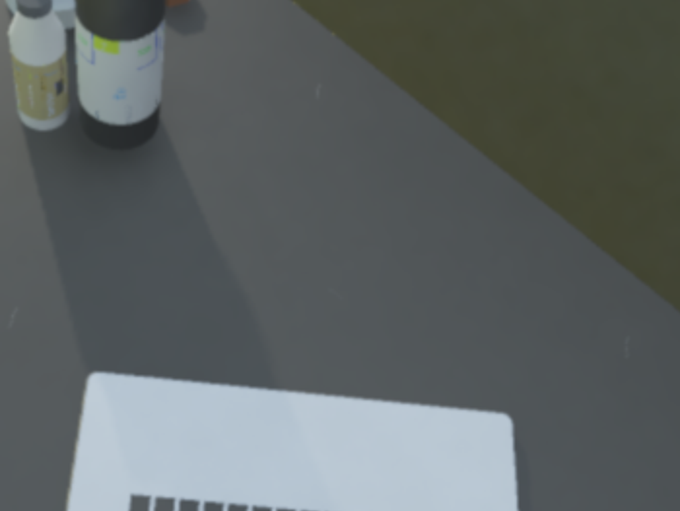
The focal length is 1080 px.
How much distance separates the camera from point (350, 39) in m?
1.654

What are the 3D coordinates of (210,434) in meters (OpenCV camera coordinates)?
(-0.104, 0.144, 0.869)

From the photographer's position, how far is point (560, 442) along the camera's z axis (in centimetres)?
93.5

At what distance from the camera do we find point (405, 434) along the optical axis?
35.41 inches

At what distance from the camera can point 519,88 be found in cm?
147.0

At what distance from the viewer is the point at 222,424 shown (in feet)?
2.870

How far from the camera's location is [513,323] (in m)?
0.988

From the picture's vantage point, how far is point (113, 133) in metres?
0.988

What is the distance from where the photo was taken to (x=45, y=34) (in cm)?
90.9

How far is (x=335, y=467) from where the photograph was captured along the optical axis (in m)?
0.873
